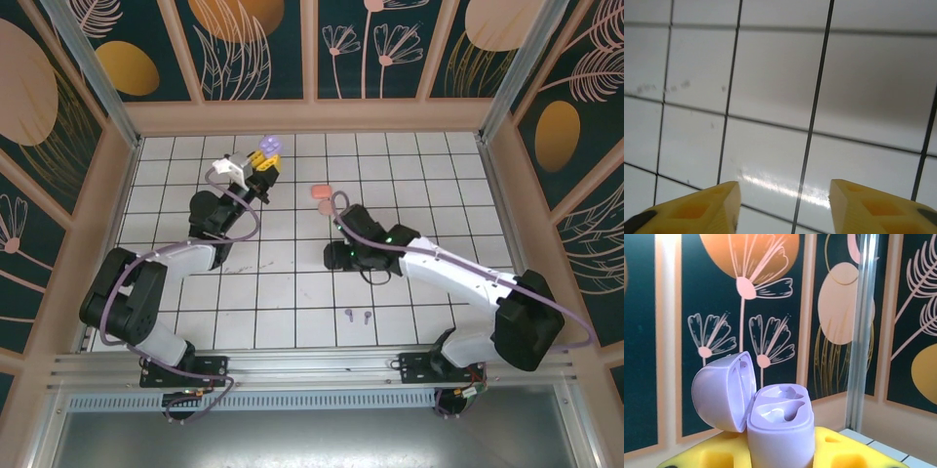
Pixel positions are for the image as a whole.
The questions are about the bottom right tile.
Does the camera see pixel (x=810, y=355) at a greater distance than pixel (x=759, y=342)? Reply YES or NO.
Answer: YES.
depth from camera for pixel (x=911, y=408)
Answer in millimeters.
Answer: 730 mm.
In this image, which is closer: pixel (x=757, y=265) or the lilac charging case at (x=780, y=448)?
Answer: The lilac charging case at (x=780, y=448) is closer to the camera.
